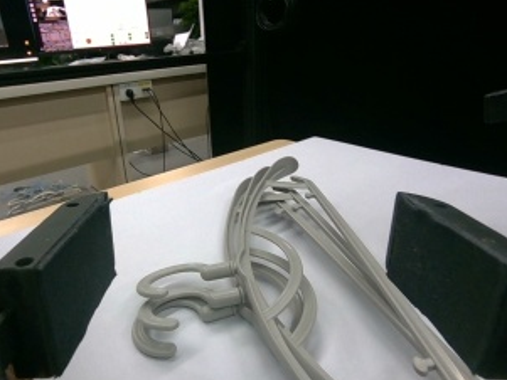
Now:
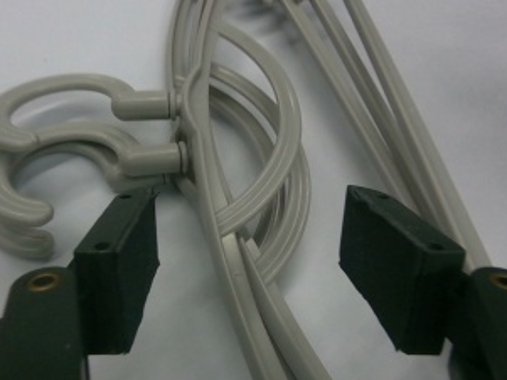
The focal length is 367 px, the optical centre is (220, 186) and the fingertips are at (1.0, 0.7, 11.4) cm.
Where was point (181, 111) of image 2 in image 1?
[237, 270]
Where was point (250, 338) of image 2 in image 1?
[295, 371]
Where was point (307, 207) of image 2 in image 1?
[315, 309]
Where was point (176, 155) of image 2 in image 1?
[237, 293]
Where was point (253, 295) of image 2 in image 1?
[291, 352]
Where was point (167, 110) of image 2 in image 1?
[229, 270]
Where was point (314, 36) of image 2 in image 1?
[310, 228]
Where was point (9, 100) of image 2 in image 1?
[148, 278]
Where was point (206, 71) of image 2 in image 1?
[248, 251]
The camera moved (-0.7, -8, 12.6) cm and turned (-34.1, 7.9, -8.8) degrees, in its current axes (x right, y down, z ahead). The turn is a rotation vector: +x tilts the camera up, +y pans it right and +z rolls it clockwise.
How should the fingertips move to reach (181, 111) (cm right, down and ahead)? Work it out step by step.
Same point in image 1: (237, 270)
Lens distortion: small
With the camera's turn undone = (237, 270) rotated by (34.1, -7.9, 8.8) degrees = (189, 42)
Parallax in y = 42 - 111 = -69 px
Pixels from centre = 42 - 186 = -144 px
Depth = (focal length × move down - pixels from centre × move ahead) / parallax = (367 × (-8) - (-144) × 12.6) / (-69) = (-2936 - (-1814.4)) / (-69) = -1121.6 / (-69) = 16.3 cm
Right of the camera = (x - centre x) × depth / focal length = (181 - 220) × 16.3 / 367 = -1.7 cm
Down from the camera = (y - centre y) × depth / focal length = (111 - 186) × 16.3 / 367 = -3.3 cm
From the fingertips = (right, down, depth) - fingertips = (-1.7, -3.3, 16.3) - (1.0, 0.7, 11.4) = (-2.7, -4.0, 4.9) cm
Between the fingers? no
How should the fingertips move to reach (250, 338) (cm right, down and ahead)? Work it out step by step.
Same point in image 1: (295, 371)
Lens distortion: small
With the camera's turn undone = (295, 371) rotated by (34.1, -7.9, 8.8) degrees = (227, 143)
Parallax in y = 143 - 338 = -195 px
Pixels from centre = 143 - 186 = -43 px
Depth = (focal length × move down - pixels from centre × move ahead) / parallax = (367 × (-8) - (-43) × 12.6) / (-195) = (-2936 - (-541.8)) / (-195) = -2394.2 / (-195) = 12.3 cm
Right of the camera = (x - centre x) × depth / focal length = (250 - 220) × 12.3 / 367 = 1.0 cm
Down from the camera = (y - centre y) × depth / focal length = (338 - 186) × 12.3 / 367 = 5.1 cm
From the fingertips = (right, down, depth) - fingertips = (1.0, 5.1, 12.3) - (1.0, 0.7, 11.4) = (0.0, 4.4, 0.9) cm
Between the fingers? no
